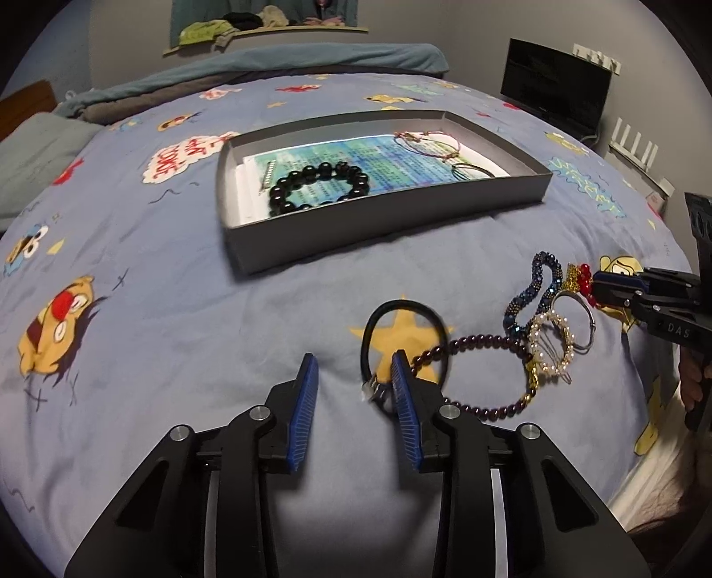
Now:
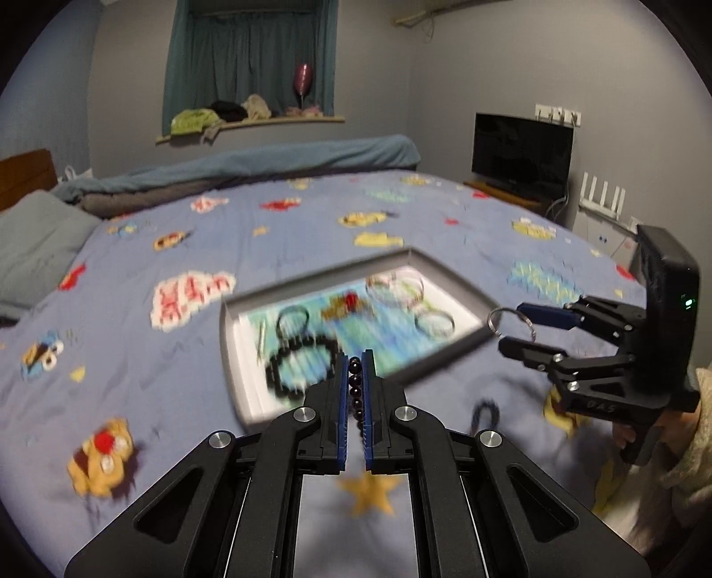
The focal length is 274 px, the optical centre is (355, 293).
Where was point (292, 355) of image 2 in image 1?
[304, 186]
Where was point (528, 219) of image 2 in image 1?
[560, 135]
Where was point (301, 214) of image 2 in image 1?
[320, 93]
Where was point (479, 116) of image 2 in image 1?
[513, 42]
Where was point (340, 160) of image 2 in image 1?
[363, 59]
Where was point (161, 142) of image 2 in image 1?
[169, 54]
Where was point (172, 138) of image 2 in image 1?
[181, 48]
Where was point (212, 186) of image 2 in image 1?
[224, 81]
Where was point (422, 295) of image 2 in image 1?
[459, 153]
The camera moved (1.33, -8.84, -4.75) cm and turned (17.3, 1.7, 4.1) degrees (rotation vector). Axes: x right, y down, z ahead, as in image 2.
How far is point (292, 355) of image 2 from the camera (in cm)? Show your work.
In image 1: (304, 186)
Lens distortion: too large to triangulate
Depth by eye: about 28.8 cm
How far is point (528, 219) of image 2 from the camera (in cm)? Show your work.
In image 1: (560, 135)
Lens distortion: too large to triangulate
Depth by eye: about 70.4 cm
